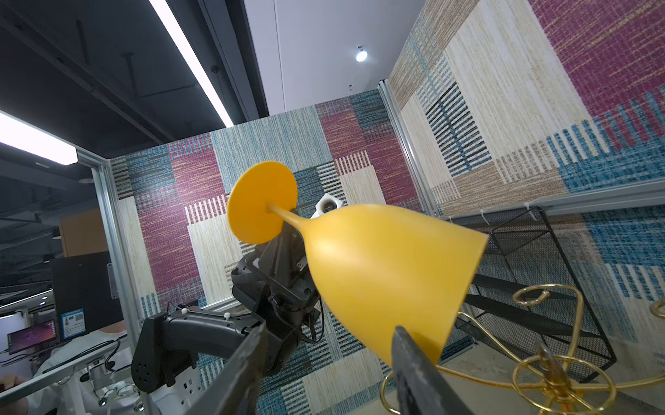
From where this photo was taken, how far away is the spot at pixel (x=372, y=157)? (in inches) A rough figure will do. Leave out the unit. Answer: 35
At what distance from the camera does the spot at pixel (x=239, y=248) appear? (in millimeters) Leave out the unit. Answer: 778
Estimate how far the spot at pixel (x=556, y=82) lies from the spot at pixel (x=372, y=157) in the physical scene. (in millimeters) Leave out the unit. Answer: 535
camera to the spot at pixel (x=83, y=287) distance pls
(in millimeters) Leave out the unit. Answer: 727
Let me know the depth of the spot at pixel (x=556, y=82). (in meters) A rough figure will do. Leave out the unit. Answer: 0.42
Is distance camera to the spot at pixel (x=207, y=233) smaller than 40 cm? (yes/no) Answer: no
